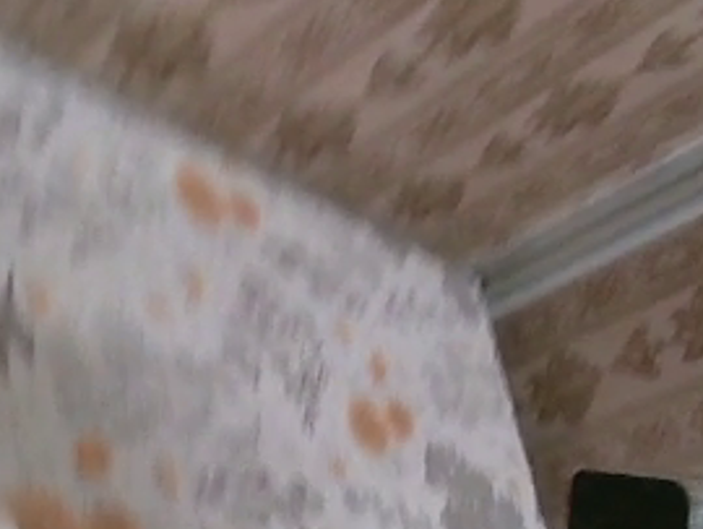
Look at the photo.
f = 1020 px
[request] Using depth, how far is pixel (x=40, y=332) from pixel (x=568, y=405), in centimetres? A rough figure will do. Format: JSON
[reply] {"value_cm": 54}
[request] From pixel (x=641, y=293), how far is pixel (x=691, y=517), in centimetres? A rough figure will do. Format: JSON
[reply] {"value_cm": 69}
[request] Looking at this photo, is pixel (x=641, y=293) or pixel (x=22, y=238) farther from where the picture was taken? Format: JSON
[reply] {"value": "pixel (x=641, y=293)"}
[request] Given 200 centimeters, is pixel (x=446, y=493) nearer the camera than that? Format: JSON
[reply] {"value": true}
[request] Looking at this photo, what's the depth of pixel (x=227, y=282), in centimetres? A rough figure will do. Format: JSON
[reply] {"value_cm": 61}
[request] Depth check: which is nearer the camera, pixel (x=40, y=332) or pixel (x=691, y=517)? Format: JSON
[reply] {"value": "pixel (x=691, y=517)"}
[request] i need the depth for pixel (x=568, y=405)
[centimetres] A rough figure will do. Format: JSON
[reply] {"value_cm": 88}
